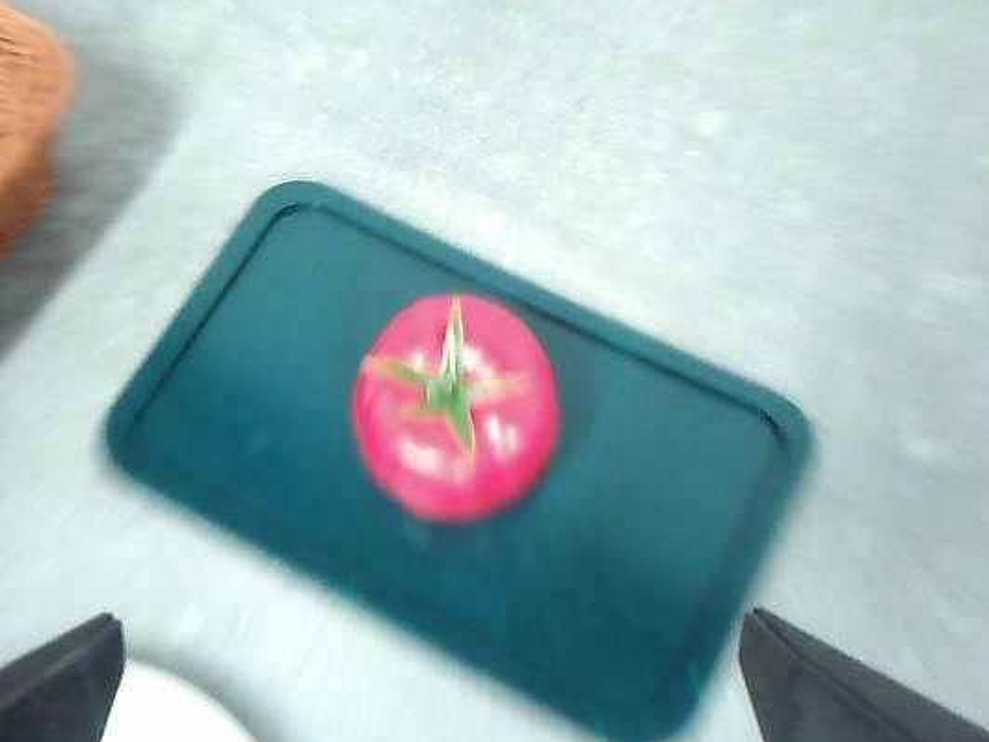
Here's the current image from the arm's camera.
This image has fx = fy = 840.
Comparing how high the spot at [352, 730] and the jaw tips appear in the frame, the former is lower.
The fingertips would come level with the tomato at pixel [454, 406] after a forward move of 0.160 m.
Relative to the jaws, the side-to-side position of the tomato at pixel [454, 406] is 0.007 m to the right.
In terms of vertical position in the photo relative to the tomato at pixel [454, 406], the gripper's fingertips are further down.
